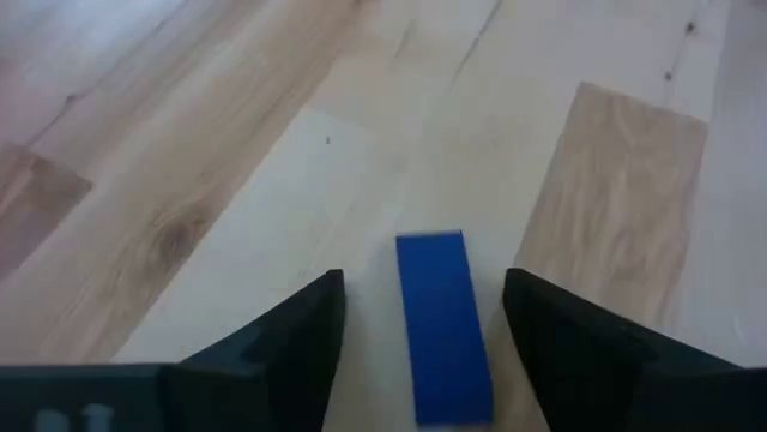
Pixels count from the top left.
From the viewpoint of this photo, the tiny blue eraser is 8.8 cm away.
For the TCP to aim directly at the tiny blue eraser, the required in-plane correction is 0.4 cm right and 0.4 cm down.
